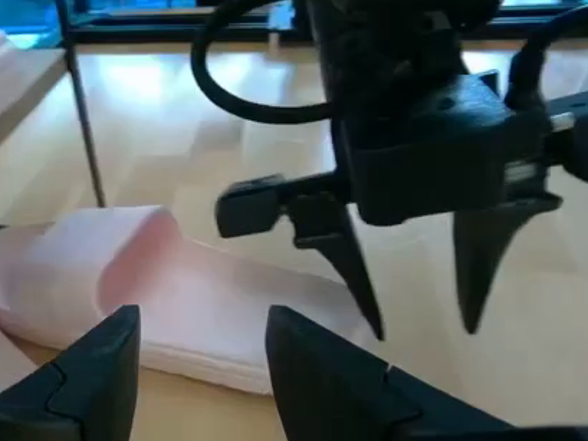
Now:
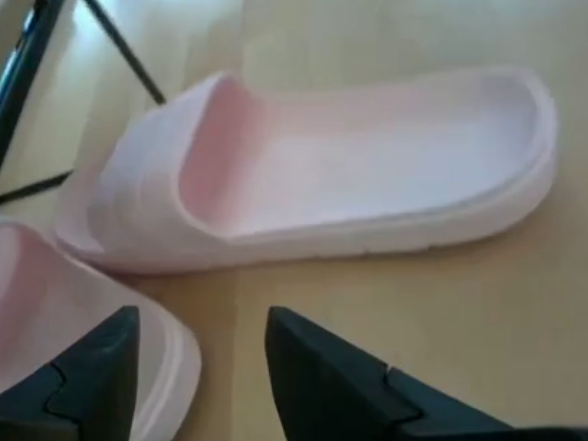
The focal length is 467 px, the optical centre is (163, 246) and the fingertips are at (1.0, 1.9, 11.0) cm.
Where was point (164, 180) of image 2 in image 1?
[91, 273]
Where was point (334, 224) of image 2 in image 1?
[206, 355]
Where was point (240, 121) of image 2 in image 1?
[158, 247]
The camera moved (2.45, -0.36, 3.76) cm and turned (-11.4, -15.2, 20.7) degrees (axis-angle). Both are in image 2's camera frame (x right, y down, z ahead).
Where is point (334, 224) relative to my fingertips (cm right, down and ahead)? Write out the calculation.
In image 1: (206, 355)
Lens distortion: small
Without the rotation = (206, 355) rotated by (11.4, 15.2, -20.7) degrees = (354, 220)
Shift in x = 354 - 334 = 20 px
Pixels from centre = 354 - 163 = 191 px
Depth = (focal length * move right - pixels from centre * move ahead) / shift = (467 * 2.45 - 191 * 3.76) / 20 = (1144.15 - 718.16) / 20 = 425.99 / 20 = 21.3 cm
Right of the camera = (x - centre x) * depth / focal length = (334 - 163) * 21.3 / 467 = 7.8 cm
Down from the camera = (y - centre y) * depth / focal length = (224 - 246) * 21.3 / 467 = -1.0 cm
From the fingertips = (right, down, depth) - fingertips = (7.8, -1.0, 21.3) - (1.0, 1.9, 11.0) = (6.8, -2.9, 10.3) cm
Between the fingers? no
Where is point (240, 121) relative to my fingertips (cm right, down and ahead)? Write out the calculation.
In image 1: (158, 247)
Lens distortion: small
Without the rotation = (158, 247) rotated by (11.4, 15.2, -20.7) degrees = (267, 132)
Shift in x = 267 - 240 = 27 px
Pixels from centre = 267 - 163 = 104 px
Depth = (focal length * move right - pixels from centre * move ahead) / shift = (467 * 2.45 - 104 * 3.76) / 27 = (1144.15 - 391.04) / 27 = 753.11 / 27 = 27.9 cm
Right of the camera = (x - centre x) * depth / focal length = (240 - 163) * 27.9 / 467 = 4.6 cm
Down from the camera = (y - centre y) * depth / focal length = (121 - 246) * 27.9 / 467 = -7.5 cm
From the fingertips = (right, down, depth) - fingertips = (4.6, -7.5, 27.9) - (1.0, 1.9, 11.0) = (3.6, -9.4, 16.9) cm
Between the fingers? no
